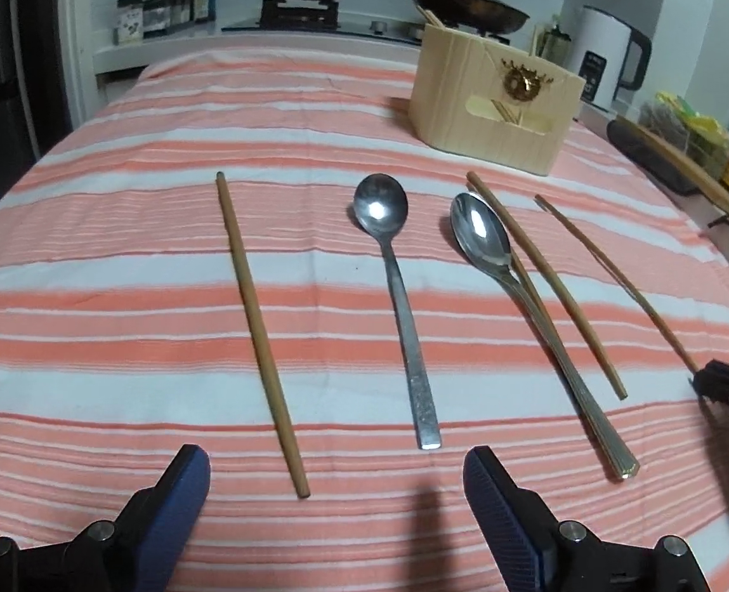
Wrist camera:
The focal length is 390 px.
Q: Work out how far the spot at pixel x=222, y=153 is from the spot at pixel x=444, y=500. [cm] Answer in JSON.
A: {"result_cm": 29.7}
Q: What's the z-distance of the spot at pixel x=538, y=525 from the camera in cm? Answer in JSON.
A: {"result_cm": 7.1}
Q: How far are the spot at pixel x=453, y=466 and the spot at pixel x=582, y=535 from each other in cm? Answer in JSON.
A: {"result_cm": 7.7}
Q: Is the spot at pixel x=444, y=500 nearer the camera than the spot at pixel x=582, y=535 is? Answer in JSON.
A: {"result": false}
